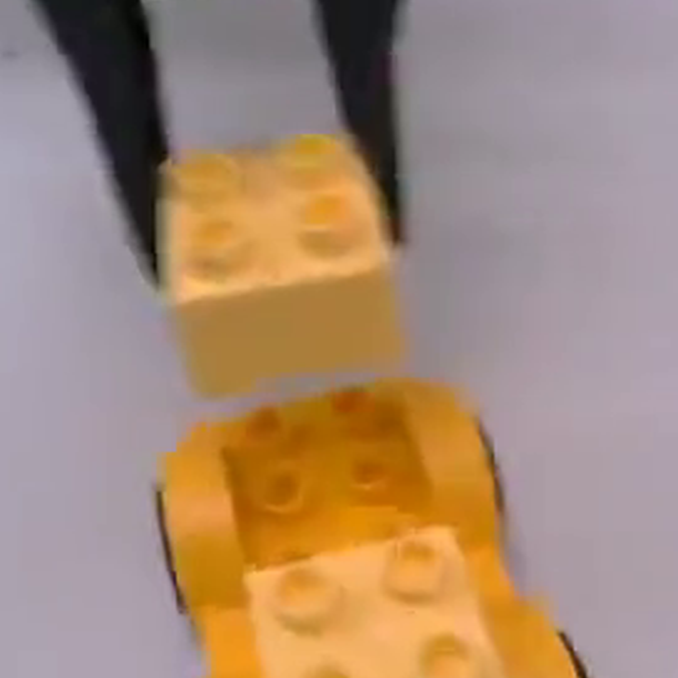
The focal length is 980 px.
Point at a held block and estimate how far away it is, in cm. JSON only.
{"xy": [291, 326], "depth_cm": 14.0}
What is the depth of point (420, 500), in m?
0.173
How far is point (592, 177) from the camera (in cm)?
26.5
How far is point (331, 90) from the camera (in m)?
0.299
